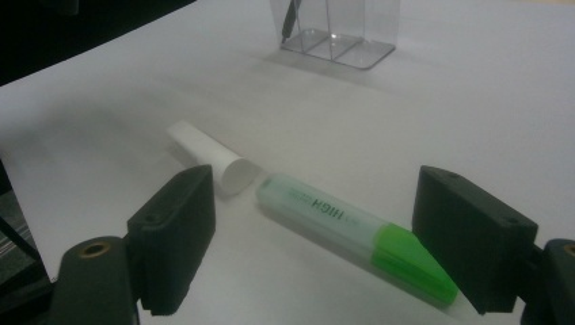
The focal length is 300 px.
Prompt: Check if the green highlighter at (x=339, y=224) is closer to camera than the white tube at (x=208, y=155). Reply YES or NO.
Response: YES.

